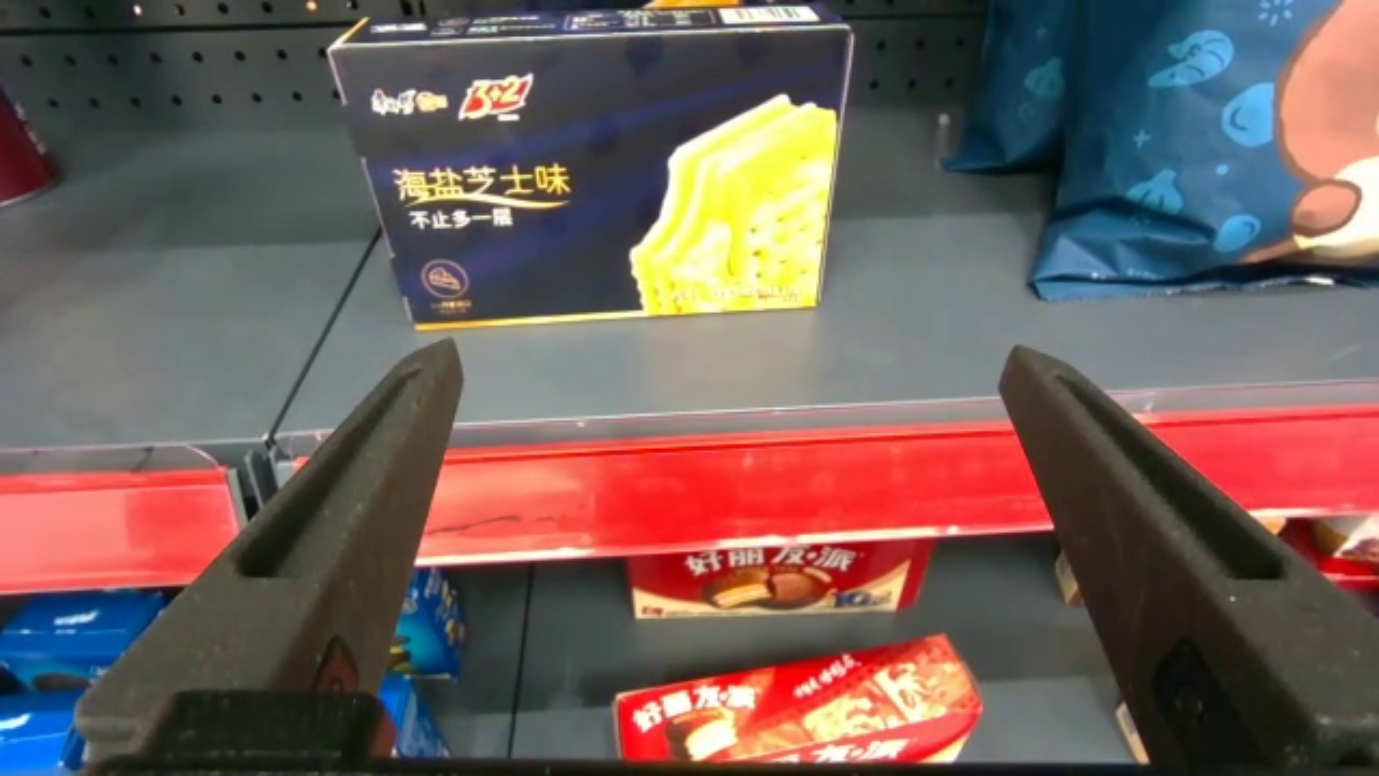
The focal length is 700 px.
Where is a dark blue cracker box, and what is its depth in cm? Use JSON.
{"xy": [70, 634], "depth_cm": 49.2}
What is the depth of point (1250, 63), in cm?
23.8
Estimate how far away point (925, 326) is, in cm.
27.6
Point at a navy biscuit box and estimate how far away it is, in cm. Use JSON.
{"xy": [595, 147], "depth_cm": 25.1}
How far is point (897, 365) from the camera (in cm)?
25.8
